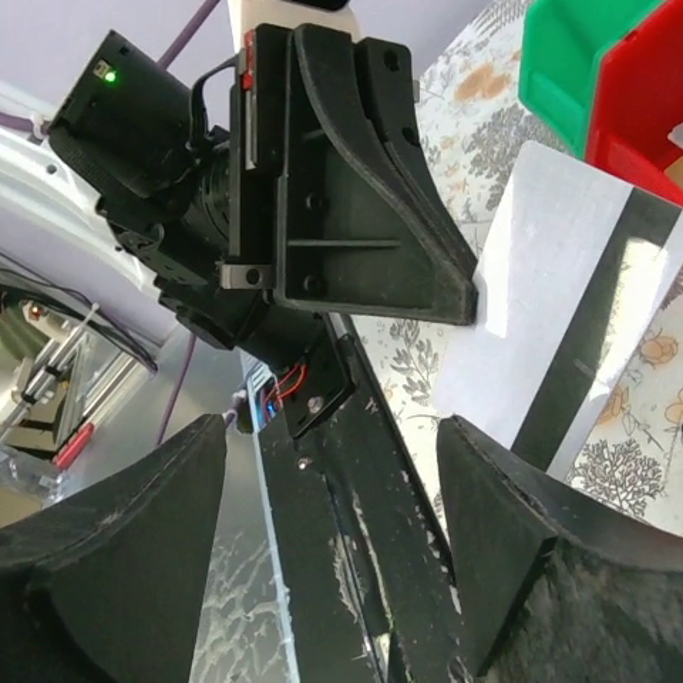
how far do the fingers have to go forward to get to the grey-white credit card located at (591, 242)
I need it in metres.

0.029

left or right for the grey-white credit card located at (591, 242)

right

